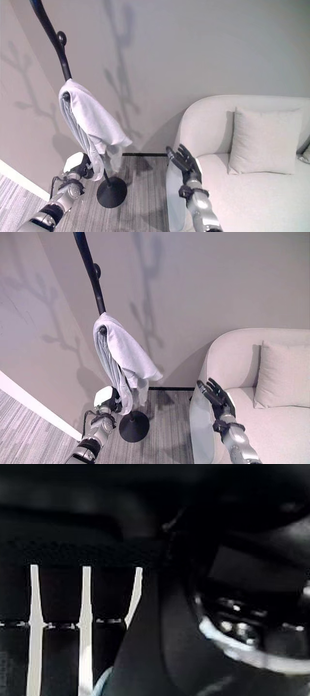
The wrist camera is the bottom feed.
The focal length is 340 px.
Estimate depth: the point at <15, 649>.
~131 mm
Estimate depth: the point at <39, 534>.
~70 mm
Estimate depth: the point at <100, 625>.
~138 mm
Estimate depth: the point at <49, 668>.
~129 mm
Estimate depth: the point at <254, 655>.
~60 mm
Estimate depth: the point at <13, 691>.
~126 mm
